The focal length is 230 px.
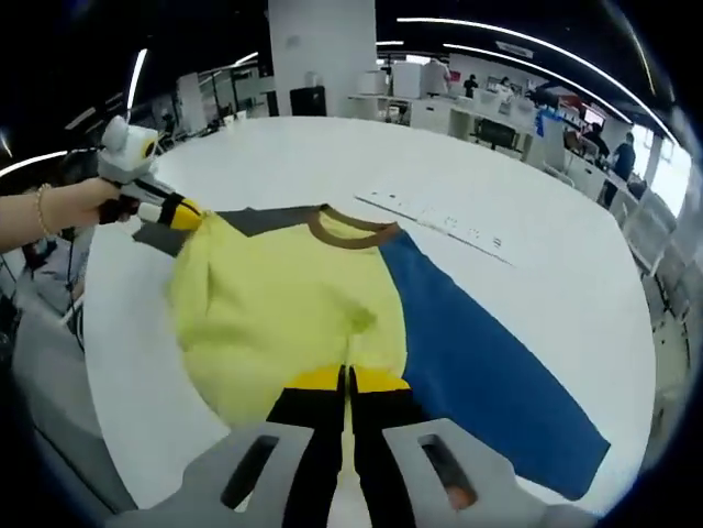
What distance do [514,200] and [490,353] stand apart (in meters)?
0.38

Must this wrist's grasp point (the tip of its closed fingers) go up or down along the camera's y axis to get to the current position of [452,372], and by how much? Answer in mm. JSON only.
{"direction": "down", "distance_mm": 45}

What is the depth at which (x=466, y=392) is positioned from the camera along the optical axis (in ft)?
0.55

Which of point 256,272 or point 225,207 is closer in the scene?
point 256,272

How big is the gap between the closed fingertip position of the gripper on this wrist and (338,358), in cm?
7.6

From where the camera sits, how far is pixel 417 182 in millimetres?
444

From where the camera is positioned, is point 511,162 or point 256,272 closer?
point 256,272

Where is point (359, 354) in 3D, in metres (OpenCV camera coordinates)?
(0.011, 0.082, 0.198)

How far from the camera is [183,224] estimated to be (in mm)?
246

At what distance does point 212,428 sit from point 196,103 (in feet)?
21.63

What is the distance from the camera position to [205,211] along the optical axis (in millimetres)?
269

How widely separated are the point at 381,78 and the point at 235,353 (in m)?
2.66

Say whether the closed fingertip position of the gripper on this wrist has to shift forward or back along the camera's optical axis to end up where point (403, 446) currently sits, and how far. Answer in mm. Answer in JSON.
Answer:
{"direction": "back", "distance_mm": 78}

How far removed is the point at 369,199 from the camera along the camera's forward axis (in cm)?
39.6

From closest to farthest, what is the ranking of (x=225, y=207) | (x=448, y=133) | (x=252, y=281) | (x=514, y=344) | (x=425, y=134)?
1. (x=514, y=344)
2. (x=252, y=281)
3. (x=225, y=207)
4. (x=425, y=134)
5. (x=448, y=133)

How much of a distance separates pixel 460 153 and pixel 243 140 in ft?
2.83

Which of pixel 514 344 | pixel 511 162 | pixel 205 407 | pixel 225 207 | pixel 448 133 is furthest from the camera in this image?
pixel 448 133

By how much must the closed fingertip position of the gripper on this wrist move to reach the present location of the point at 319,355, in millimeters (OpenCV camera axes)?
(-37, 28, 71)

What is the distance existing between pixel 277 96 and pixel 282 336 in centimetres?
355.3

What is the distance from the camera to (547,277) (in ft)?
0.82

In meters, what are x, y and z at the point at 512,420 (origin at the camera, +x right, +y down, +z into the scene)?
(0.152, 0.145, 0.137)

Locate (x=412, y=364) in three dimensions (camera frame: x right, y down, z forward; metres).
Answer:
(0.058, 0.091, 0.191)

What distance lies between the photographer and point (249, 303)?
9.19 inches

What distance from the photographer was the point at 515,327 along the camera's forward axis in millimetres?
208

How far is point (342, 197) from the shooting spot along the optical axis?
0.41 meters

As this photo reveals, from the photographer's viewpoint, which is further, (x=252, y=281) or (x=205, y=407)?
(x=252, y=281)

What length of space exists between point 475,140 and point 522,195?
276.9cm
